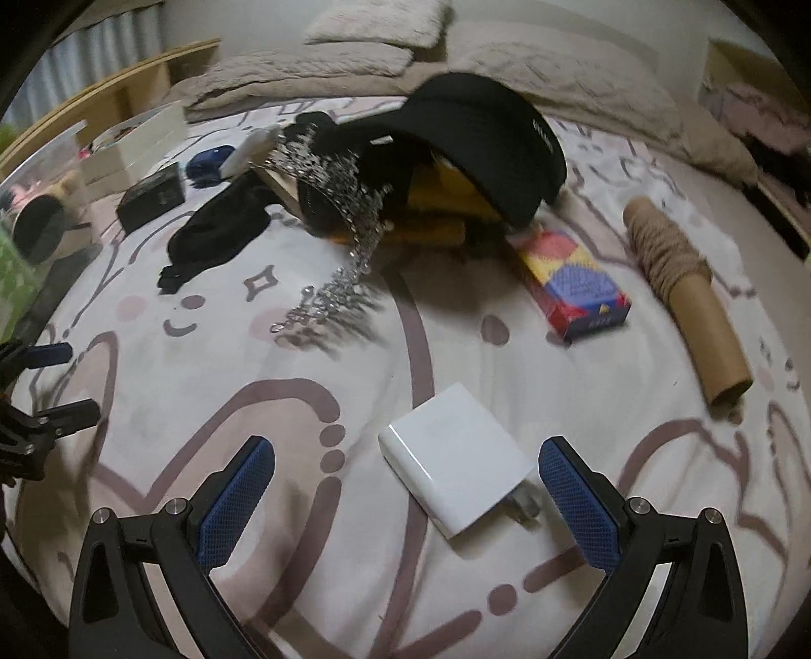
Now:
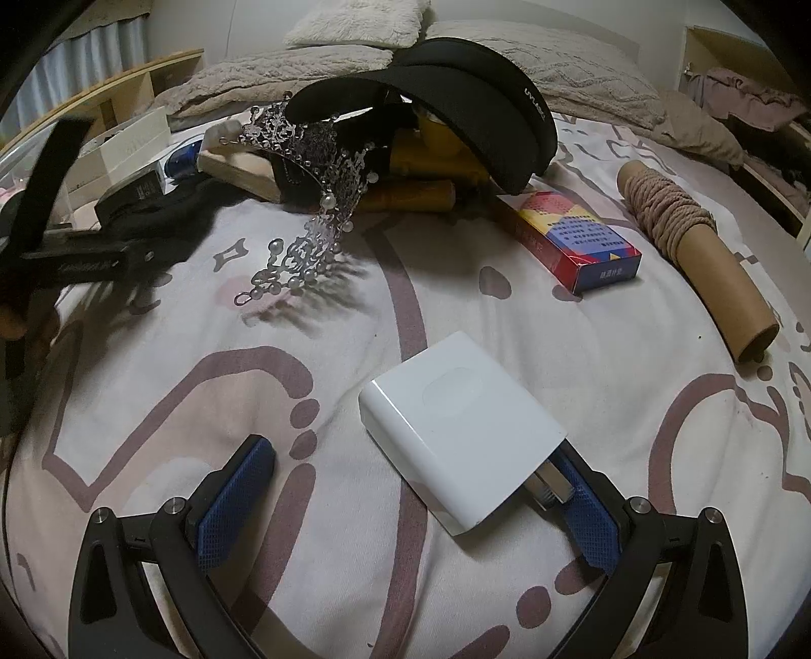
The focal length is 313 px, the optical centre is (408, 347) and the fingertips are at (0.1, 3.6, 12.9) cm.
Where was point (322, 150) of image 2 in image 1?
[343, 182]
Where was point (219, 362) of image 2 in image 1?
[258, 390]
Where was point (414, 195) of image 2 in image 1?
[428, 232]
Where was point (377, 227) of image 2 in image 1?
[394, 265]
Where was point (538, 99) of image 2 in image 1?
[546, 132]
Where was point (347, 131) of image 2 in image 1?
[368, 166]
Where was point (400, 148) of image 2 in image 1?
[417, 186]
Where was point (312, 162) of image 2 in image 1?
[334, 192]
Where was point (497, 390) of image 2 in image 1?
[485, 432]
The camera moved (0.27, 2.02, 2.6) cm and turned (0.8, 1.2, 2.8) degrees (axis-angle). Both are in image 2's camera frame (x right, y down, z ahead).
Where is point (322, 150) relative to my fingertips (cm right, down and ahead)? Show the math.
Match in image 1: (343, 182)
Lens distortion: too large to triangulate
Depth ~ 17.0 cm
Right of the camera ~ -5.6 cm
Down from the camera ~ -13.0 cm
Offset = (right, down, depth) - fingertips = (-5.6, -13.0, 17.0) - (0.1, 3.6, 12.9) = (-5.7, -16.6, 4.1) cm
Is that point where the fingertips would close? no
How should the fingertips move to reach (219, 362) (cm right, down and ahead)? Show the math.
Match in image 1: (258, 390)
Lens distortion: large, but it mostly cancels out here
With the camera's turn undone = (258, 390) rotated by (-0.8, -1.2, -2.8) degrees = (252, 402)
Parallax in y = 402 - 362 = 40 px
Pixels from centre = 402 - 347 = 55 px
Depth = (focal length * move down - pixels from centre * move ahead) / parallax = (313 * 2.02 - 55 * 2.6) / 40 = (632.26 - 143) / 40 = 489.26 / 40 = 12.2 cm
Right of the camera ~ -8.5 cm
Down from the camera ~ 0.7 cm
Offset = (right, down, depth) - fingertips = (-8.5, 0.7, 12.2) - (0.1, 3.6, 12.9) = (-8.6, -2.9, -0.7) cm
Is that point where the fingertips would close? no
